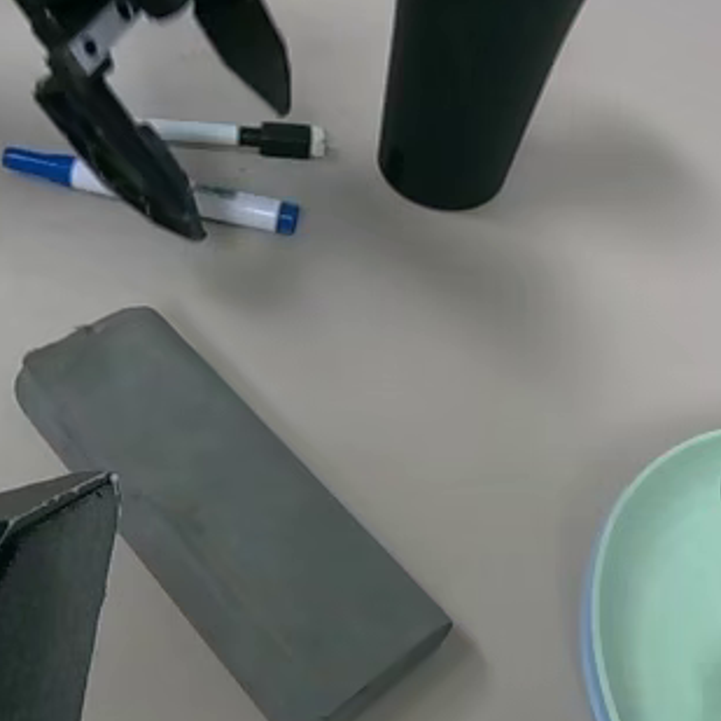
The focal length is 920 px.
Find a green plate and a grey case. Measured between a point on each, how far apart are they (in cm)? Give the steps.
Green plate: at (668, 577), depth ≈ 28.8 cm
Grey case: at (299, 600), depth ≈ 26.1 cm
Offset in the image plane ≈ 11.5 cm
Depth offset = 28.8 - 26.1 = 2.7 cm
Distance = √(offset in the image plane² + depth offset²) = √(11.5² + 2.7²) = 11.8 cm
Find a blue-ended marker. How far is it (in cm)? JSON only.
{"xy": [239, 208], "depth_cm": 38.0}
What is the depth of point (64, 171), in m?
0.384
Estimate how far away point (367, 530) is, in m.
0.299
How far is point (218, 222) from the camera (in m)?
0.385
